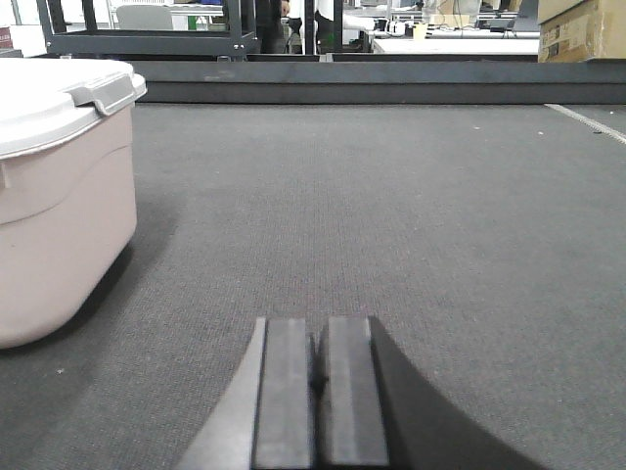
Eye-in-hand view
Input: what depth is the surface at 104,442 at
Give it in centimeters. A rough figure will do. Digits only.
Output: 25
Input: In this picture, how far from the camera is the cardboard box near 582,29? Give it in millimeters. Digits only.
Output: 920
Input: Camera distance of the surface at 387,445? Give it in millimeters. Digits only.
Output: 74
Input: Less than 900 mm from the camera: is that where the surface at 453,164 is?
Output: yep
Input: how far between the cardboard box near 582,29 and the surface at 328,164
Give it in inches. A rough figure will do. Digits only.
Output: 24
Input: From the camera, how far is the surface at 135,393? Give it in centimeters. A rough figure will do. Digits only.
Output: 28
